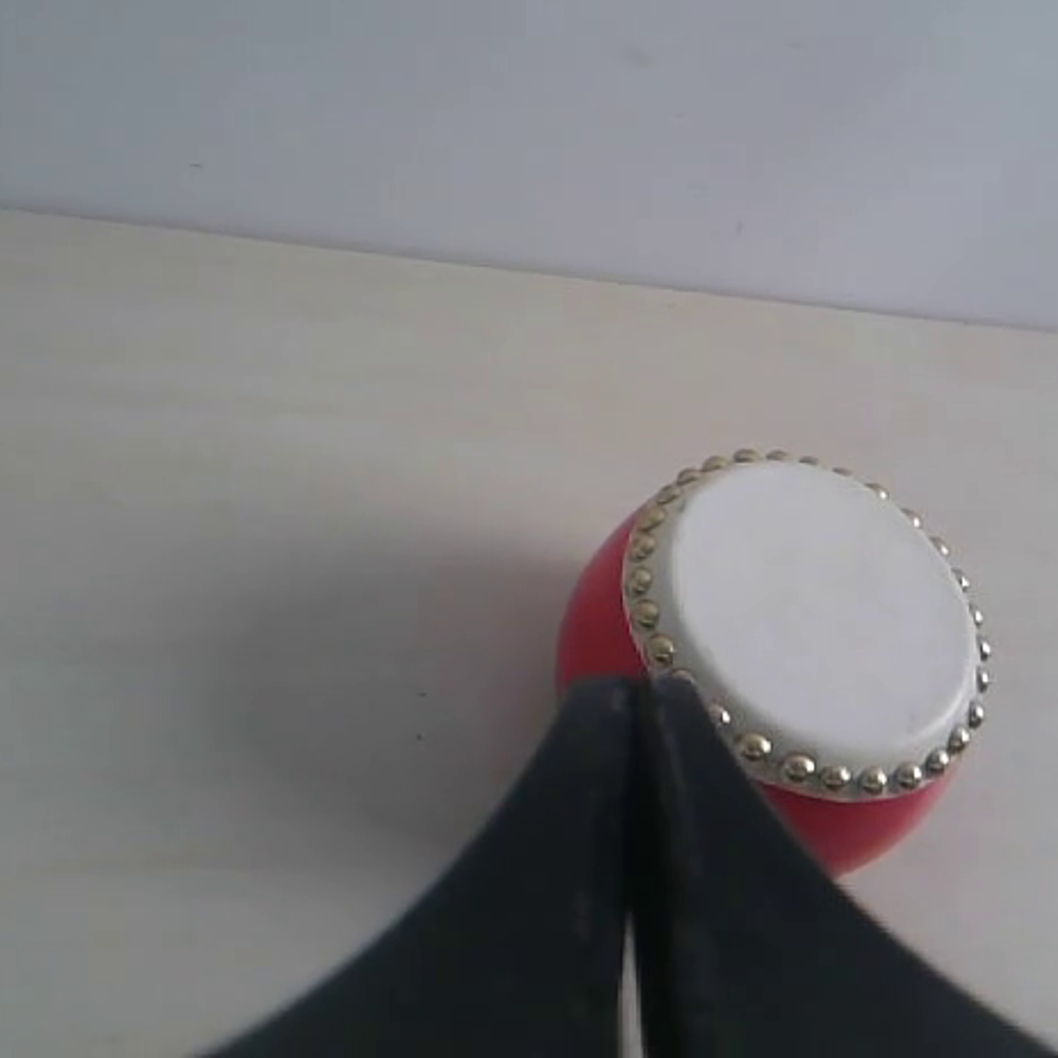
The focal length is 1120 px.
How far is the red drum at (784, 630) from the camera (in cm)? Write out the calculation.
Physical span ≈ 12.6 cm
Endpoints: (625, 522), (963, 751)
Apparent span = √((963 − 625)² + (751 − 522)²) = 408 px
Depth = focal length × physical span ÷ apparent span = 1120 × 12.6 ÷ 408 = 34.6 cm
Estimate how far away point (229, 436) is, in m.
0.46
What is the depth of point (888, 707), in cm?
33.8
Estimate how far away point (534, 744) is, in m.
0.41
